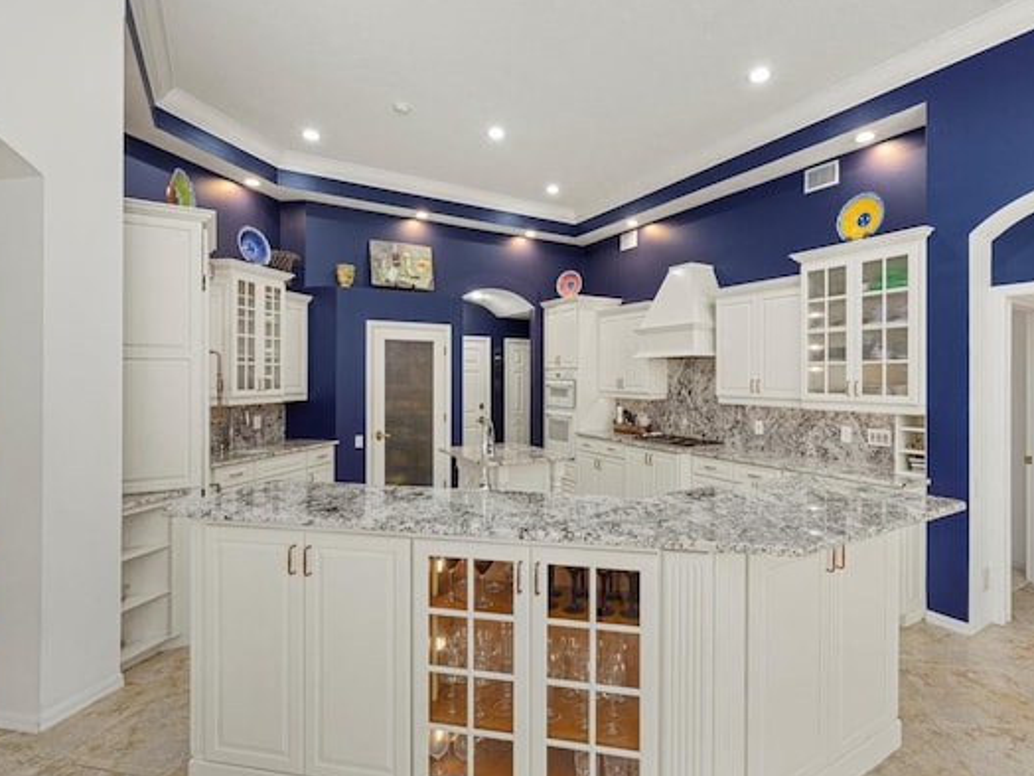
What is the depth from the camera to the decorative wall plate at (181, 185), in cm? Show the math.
Opposite edges: (181, 168), (181, 206)
True span across the view ≈ 28.0 cm
Span in the image = 206 − 168 = 38 px
Focal length ≈ 570 px
Distance from the camera = focal length × true span ÷ span in the image = 570 × 28.0 ÷ 38 = 420.0 cm
